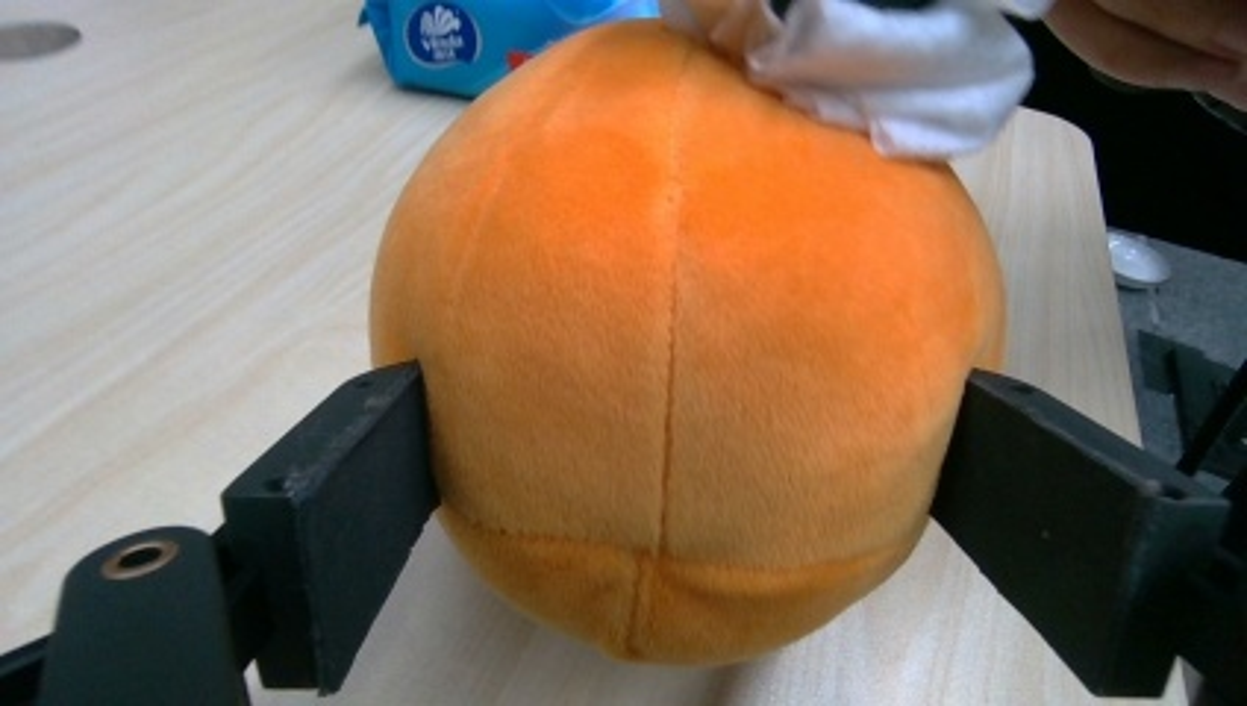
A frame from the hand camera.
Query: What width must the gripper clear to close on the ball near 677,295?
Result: 8.0 centimetres.
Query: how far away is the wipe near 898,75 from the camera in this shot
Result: 8.8 centimetres.
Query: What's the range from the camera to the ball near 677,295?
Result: 6.8 centimetres.
